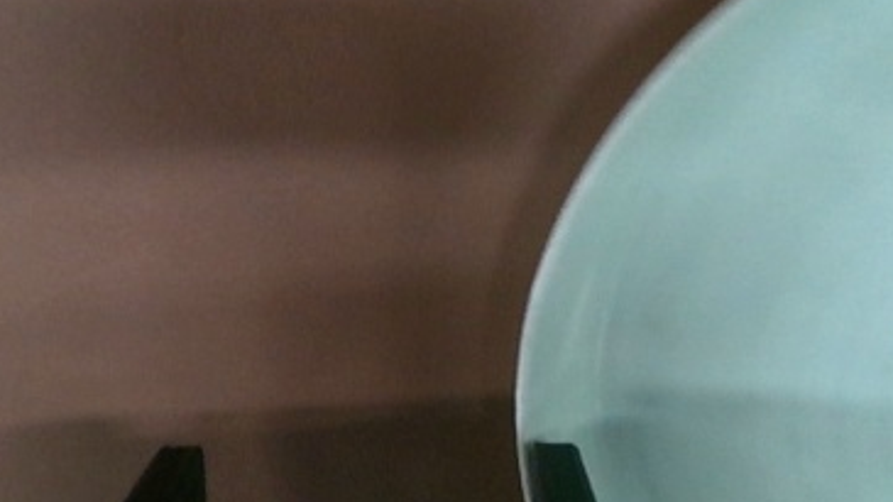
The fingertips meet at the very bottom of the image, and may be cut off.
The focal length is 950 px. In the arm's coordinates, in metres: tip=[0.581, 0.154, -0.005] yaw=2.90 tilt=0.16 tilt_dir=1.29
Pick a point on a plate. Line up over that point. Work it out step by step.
Plate: at (862, 331)
Going straight down, the gripper lands at: (362, 485)
Gap right in the image ≈ 0.080 m
Gap up in the image ≈ 0.033 m
Image right, in the arm's axes = (cos(yaw), sin(yaw)) = (cos(2.90), sin(2.90)) = (-0.971, 0.239)
Image up, in the arm's axes = (-sin(yaw), cos(yaw)) = (-0.239, -0.971)
Move = gap right × image right + gap up × image up = 0.080 × (-0.971, 0.239) + 0.033 × (-0.239, -0.971) = (-0.086, -0.013) m
Target = tip + move = (0.581, 0.154) + (-0.086, -0.013) = (0.495, 0.141) m
Length of the move = √((-0.086)² + (-0.013)²) = 0.087 m
Lined up to begin with (within 0.02 m)? 0.087 ≥ 0.02, so no
